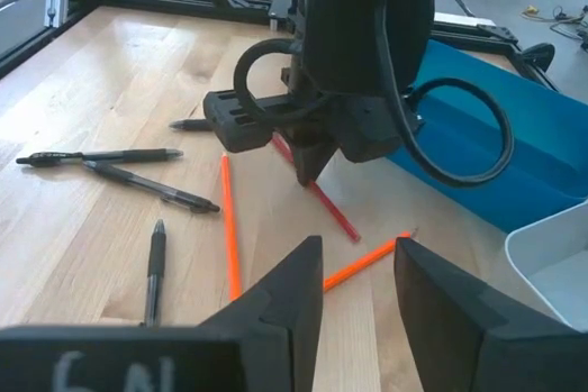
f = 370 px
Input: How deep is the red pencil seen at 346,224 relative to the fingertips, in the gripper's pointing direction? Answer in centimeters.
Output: 20.2 centimeters
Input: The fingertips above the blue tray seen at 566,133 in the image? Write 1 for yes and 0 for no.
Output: 0
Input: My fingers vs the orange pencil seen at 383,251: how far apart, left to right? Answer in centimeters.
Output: right 4.4 centimeters
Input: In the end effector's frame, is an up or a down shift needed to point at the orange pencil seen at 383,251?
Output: down
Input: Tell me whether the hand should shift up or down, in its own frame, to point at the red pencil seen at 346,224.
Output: down
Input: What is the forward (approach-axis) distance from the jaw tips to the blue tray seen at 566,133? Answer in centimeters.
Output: 32.7 centimeters
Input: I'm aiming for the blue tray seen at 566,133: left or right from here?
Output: right
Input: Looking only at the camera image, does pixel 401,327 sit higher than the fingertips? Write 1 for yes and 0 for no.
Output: 0
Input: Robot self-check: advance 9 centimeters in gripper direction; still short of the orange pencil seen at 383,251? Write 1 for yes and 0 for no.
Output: 1
